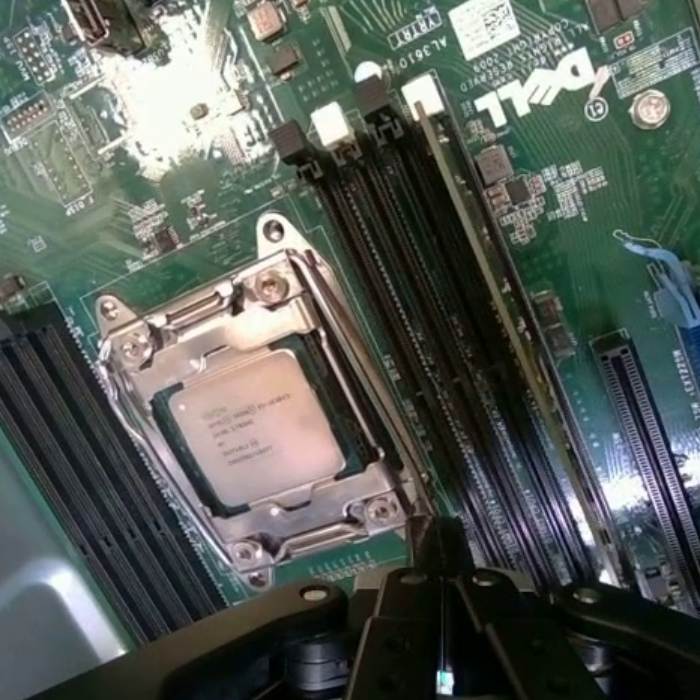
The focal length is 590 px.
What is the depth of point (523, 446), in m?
0.16
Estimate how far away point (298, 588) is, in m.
0.10
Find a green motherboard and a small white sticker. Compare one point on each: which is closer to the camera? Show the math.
Green motherboard: pixel (120, 173), depth ~ 15.7 cm
Small white sticker: pixel (484, 21), depth ~ 13.2 cm
Comparison: 13.2 < 15.7
Closer: small white sticker
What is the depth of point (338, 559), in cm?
17.9
